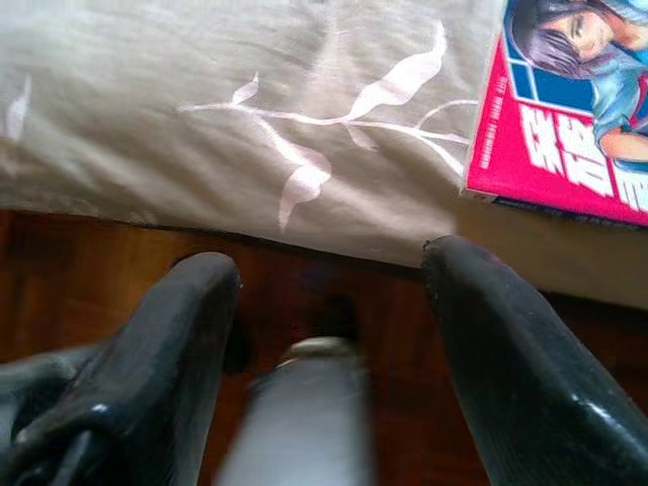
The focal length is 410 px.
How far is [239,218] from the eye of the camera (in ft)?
0.834

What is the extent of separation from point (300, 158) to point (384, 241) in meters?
0.072

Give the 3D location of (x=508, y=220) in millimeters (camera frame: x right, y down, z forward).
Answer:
(110, -11, 233)

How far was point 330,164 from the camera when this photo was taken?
0.238 metres

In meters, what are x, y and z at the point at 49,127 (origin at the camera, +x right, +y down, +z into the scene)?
(-0.169, -0.070, 0.250)

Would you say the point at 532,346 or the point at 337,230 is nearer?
the point at 532,346

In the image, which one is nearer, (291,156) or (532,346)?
(532,346)

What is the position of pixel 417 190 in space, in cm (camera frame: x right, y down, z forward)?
(5.7, -2.8, 23.5)

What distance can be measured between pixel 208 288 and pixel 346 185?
0.171m

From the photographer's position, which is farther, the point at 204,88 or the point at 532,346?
the point at 204,88

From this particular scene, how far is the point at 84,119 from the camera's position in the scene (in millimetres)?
247

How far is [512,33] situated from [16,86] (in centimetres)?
29.8

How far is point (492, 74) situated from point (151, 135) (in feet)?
0.673

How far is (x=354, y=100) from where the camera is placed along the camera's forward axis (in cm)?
23.5

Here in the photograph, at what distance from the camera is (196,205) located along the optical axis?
25.5 centimetres

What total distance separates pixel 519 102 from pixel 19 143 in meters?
0.305

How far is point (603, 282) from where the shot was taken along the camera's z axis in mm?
240

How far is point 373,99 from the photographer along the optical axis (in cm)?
23.4

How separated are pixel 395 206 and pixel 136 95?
0.171 m

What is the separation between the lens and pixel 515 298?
0.220 feet

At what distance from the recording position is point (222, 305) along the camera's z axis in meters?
0.085
